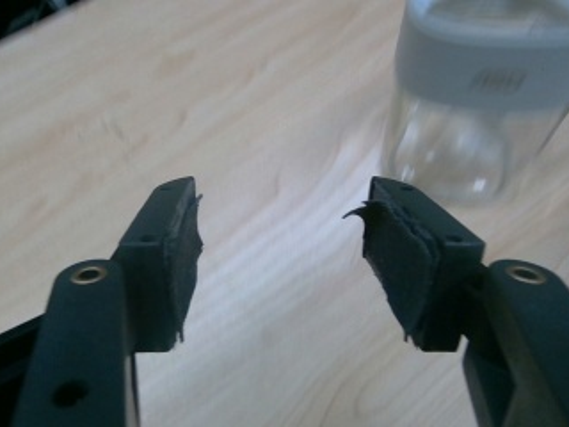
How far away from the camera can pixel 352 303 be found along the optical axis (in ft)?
0.657

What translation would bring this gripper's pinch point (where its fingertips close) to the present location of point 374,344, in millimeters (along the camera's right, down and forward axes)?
(42, 61, 77)

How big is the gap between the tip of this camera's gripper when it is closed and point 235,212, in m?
0.129

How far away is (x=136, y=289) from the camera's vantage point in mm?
78

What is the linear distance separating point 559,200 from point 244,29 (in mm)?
277

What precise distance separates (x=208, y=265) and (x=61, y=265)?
9.5 cm

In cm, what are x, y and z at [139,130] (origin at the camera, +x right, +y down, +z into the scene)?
(-11.2, -6.4, 28.9)

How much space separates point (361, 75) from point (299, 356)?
0.696 ft

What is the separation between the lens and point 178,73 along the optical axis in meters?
0.323

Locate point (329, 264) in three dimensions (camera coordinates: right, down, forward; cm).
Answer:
(2.4, 2.8, 21.3)

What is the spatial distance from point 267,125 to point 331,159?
56mm

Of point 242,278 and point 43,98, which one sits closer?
point 242,278

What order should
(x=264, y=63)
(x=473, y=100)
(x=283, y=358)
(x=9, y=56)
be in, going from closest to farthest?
1. (x=473, y=100)
2. (x=283, y=358)
3. (x=264, y=63)
4. (x=9, y=56)

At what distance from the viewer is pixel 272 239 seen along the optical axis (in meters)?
0.225

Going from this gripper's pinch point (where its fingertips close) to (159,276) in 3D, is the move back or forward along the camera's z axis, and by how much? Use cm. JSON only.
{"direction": "back", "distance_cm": 3.5}

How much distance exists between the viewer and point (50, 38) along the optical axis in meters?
0.381

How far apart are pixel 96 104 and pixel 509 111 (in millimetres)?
295

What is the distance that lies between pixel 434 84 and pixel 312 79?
0.490 ft

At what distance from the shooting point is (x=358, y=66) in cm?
30.5

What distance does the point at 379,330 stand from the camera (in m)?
0.192

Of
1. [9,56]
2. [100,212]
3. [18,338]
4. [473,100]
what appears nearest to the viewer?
[18,338]

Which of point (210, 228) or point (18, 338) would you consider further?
point (210, 228)

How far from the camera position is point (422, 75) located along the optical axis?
169mm

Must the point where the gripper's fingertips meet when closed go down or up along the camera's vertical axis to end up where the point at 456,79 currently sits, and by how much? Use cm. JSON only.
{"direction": "up", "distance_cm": 5.6}

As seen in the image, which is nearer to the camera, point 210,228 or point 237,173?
point 210,228

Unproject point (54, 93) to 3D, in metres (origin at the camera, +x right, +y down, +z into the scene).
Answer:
(-0.206, -0.107, 0.328)

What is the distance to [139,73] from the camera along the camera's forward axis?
329 mm
